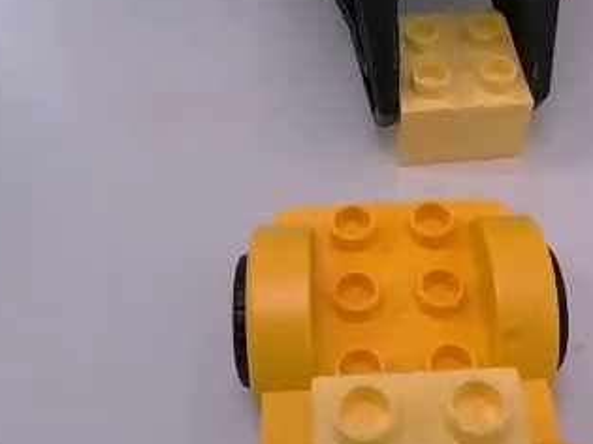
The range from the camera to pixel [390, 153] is 192 mm.
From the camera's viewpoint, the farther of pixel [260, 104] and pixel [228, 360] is pixel [260, 104].
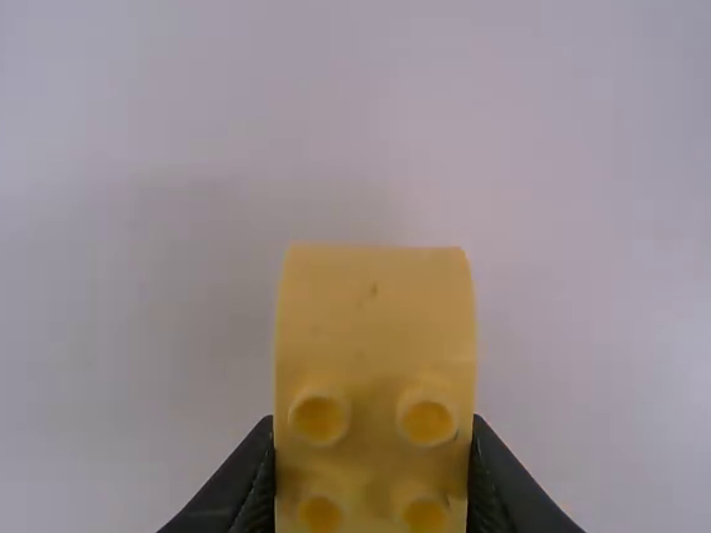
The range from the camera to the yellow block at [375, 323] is 78 mm.
